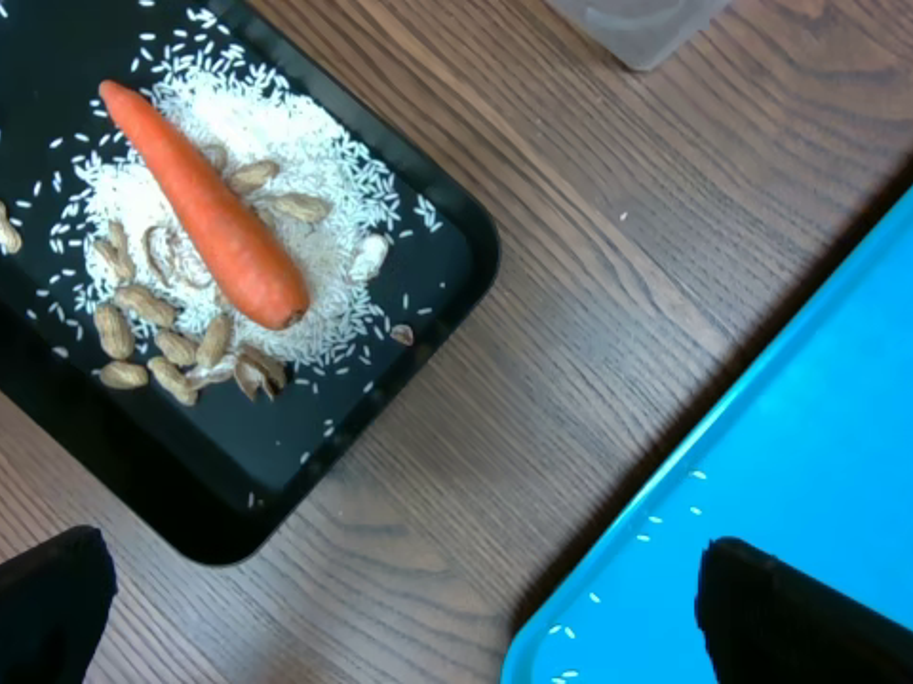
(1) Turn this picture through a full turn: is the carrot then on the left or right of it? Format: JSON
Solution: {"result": "left"}
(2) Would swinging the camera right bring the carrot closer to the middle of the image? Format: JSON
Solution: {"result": "no"}
